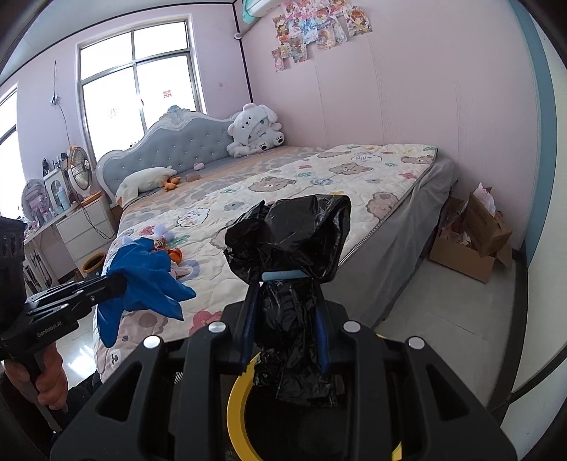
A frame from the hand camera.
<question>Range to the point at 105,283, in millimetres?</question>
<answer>roughly 141 mm</answer>
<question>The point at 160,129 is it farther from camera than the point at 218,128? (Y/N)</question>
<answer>N</answer>
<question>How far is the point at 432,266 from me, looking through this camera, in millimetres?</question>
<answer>roughly 1081 mm</answer>
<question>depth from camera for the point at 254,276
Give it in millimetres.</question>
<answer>roughly 115 mm</answer>
